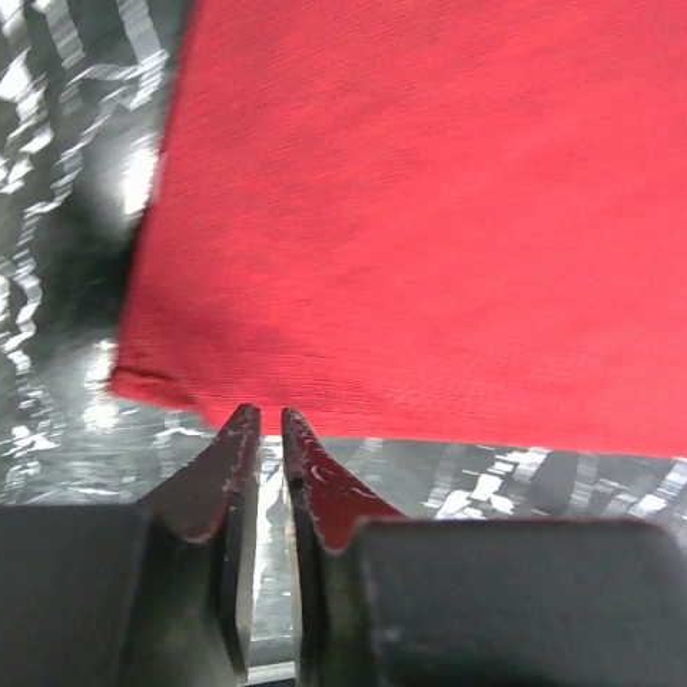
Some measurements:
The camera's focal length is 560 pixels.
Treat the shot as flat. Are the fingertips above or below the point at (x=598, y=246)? below
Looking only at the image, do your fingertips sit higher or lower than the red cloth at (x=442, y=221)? lower
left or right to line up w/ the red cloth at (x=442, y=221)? right
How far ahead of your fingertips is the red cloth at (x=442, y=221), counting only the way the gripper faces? 8.6 centimeters
